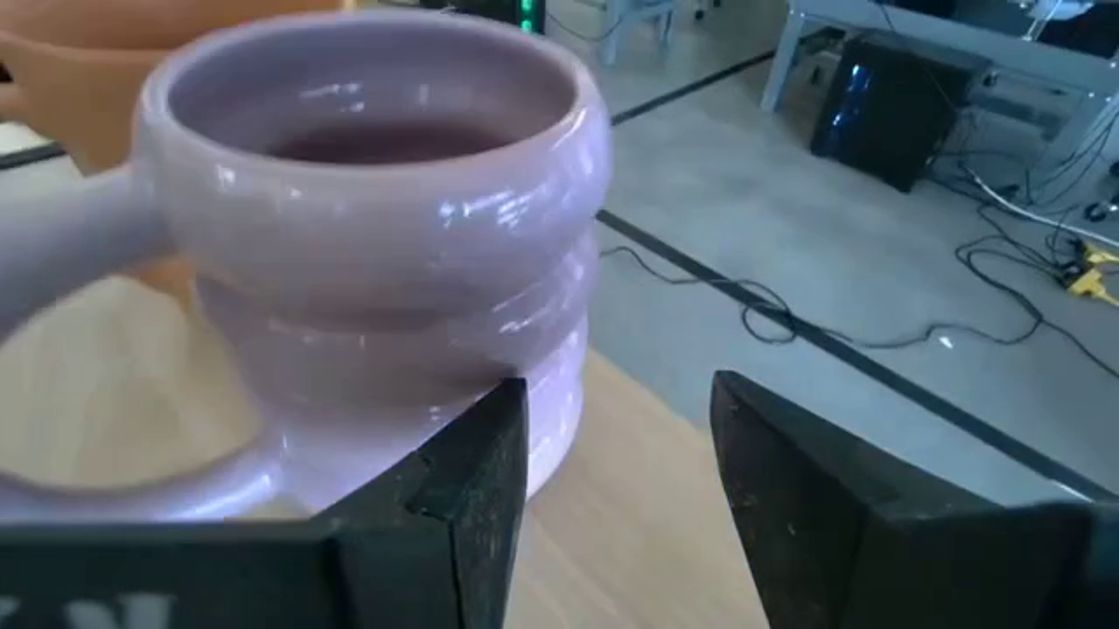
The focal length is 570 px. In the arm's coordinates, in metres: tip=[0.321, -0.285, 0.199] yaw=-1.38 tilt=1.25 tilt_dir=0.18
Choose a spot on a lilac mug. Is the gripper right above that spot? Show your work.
Lilac mug: at (375, 262)
Where the gripper would land: (590, 557)
Error right in the picture ≈ -0.039 m
Error up in the picture ≈ -0.007 m, after correcting for the viewing angle (in raw pixels, the point is above the landing spot)
Picture right, in the arm's axes = (cos(yaw), sin(yaw)) = (cos(-1.38), sin(-1.38)) = (0.190, -0.982)
Picture up, in the arm's axes = (-sin(yaw), cos(yaw)) = (0.982, 0.190)
Move = error right × picture right + error up × picture up = -0.039 × (0.190, -0.982) + (-0.007) × (0.982, 0.190) = (-0.014, 0.037) m
Goal = tip + move = (0.321, -0.285) + (-0.014, 0.037) = (0.307, -0.248) m
Distance to move = √((-0.014)² + 0.037²) = 0.040 m
Lined up (within 0.02 m)? 0.040 ≥ 0.02, so no
